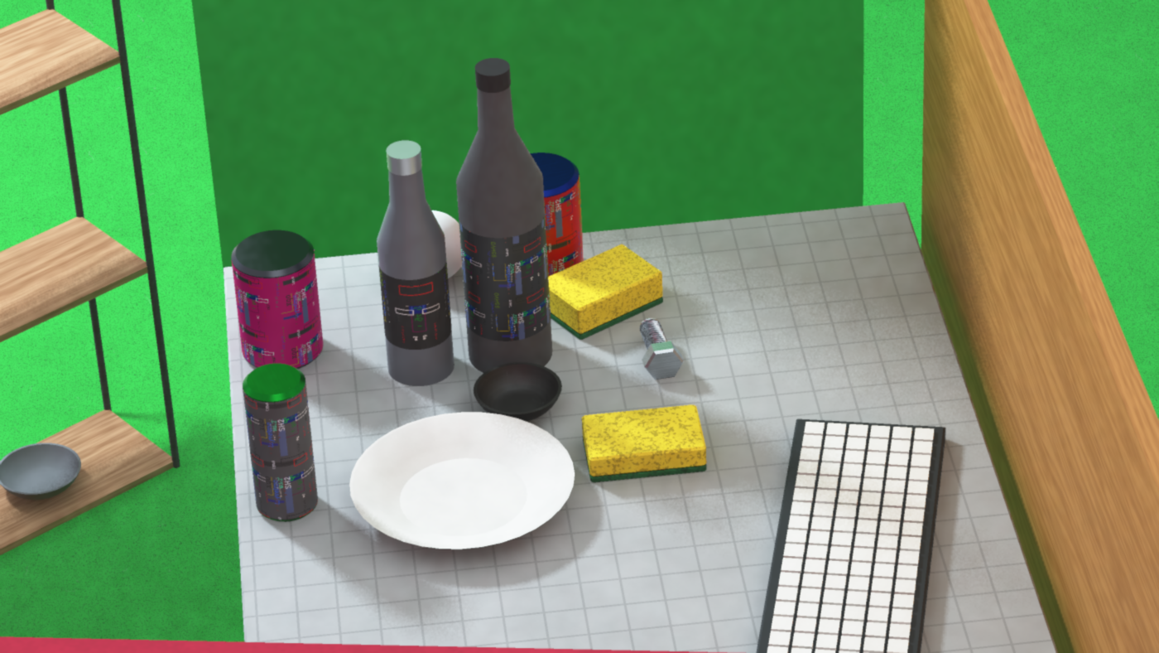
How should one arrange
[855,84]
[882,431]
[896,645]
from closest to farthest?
[896,645] → [882,431] → [855,84]

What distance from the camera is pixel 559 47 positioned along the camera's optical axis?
12.112 feet

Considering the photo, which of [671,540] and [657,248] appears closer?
[671,540]

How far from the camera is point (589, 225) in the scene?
12.524ft

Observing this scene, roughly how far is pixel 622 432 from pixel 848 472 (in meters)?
0.200

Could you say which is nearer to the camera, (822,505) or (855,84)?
(822,505)

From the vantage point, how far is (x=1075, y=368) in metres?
2.861

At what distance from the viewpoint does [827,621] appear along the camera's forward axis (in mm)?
2966

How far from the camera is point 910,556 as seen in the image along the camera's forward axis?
3031 millimetres

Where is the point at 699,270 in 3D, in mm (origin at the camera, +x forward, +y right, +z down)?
(3418, 112, -52)

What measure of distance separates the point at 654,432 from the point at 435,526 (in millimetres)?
210

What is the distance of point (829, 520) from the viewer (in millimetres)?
3074

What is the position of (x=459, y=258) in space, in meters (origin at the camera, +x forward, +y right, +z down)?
(3.393, -0.111, -0.063)

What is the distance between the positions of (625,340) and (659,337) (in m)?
0.052

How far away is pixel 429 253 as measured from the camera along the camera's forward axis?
126.40 inches

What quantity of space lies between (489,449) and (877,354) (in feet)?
1.218

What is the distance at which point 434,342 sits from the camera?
3.263 metres
